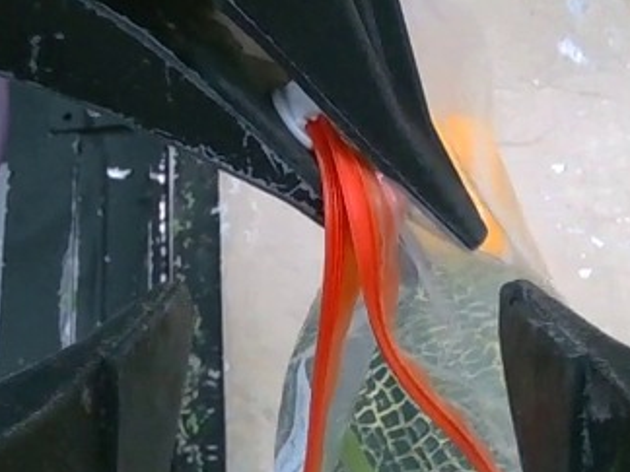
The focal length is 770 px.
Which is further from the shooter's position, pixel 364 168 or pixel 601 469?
pixel 364 168

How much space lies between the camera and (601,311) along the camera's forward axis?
465 mm

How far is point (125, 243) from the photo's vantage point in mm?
512

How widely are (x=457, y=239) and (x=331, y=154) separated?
3.7cm

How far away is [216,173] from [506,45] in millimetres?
220

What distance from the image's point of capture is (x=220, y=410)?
478 millimetres

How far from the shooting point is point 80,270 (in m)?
0.508

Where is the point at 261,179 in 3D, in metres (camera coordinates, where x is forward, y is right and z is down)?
(0.139, -0.010, -0.010)

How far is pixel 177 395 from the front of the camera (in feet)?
0.456

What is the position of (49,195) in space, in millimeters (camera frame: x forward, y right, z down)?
(524, -179, -28)

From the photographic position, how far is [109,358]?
0.338 ft

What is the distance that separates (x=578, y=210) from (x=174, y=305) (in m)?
0.402

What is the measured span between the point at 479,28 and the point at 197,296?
0.879 ft

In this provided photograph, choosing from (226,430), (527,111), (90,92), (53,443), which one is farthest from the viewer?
(527,111)

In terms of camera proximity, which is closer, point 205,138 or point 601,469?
point 601,469

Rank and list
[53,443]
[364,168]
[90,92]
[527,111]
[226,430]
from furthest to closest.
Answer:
[527,111] → [226,430] → [364,168] → [90,92] → [53,443]

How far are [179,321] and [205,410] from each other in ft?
1.159

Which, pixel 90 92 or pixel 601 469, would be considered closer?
pixel 601 469

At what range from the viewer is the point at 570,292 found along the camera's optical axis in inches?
18.55

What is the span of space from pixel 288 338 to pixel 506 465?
1.032 ft

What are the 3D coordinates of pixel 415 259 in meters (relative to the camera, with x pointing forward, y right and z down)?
(0.157, 0.021, 0.005)

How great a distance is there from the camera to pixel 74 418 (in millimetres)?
89

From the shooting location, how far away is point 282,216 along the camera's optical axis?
0.510m
